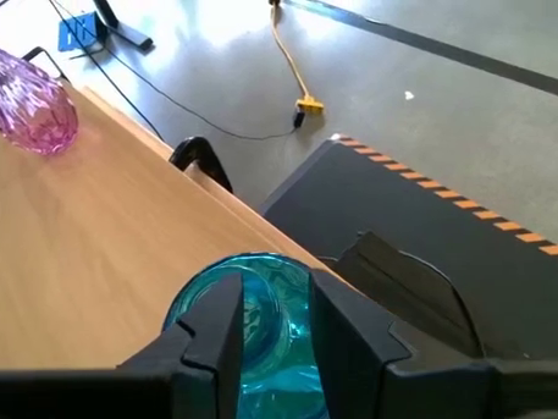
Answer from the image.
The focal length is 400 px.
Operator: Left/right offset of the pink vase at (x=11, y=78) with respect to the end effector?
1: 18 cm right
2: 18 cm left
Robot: 2
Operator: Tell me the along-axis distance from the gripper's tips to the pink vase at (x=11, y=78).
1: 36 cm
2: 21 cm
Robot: 2
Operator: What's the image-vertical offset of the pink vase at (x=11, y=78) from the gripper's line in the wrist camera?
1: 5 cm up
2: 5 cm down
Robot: 1
